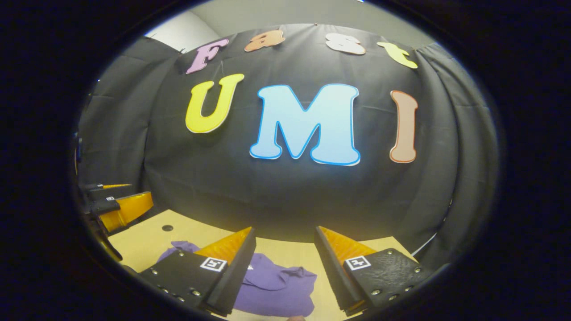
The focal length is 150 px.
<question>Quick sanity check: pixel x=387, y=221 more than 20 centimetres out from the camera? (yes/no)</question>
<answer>Yes.</answer>
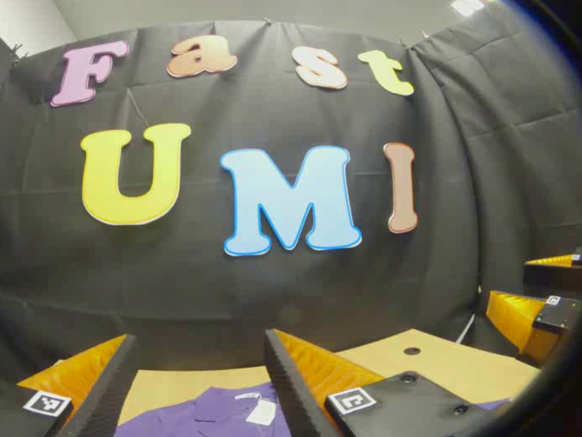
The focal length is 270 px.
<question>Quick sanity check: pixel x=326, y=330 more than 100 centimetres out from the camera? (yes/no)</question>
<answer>No.</answer>
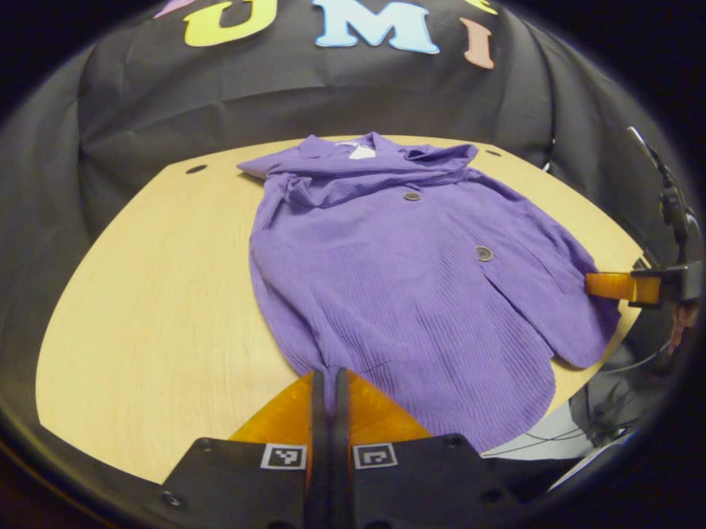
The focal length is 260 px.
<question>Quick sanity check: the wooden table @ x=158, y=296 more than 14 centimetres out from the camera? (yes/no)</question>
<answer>Yes.</answer>
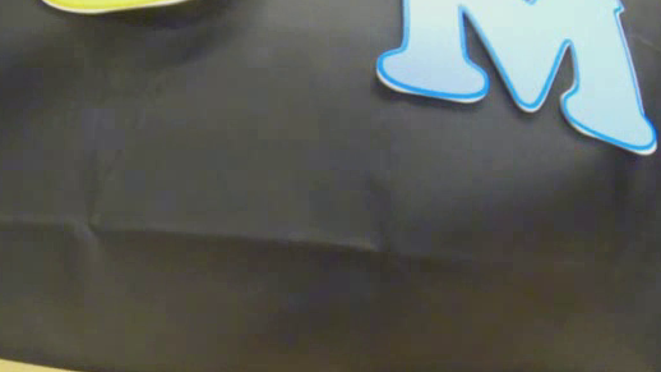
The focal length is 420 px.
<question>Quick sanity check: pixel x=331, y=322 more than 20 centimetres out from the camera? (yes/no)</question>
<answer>Yes.</answer>
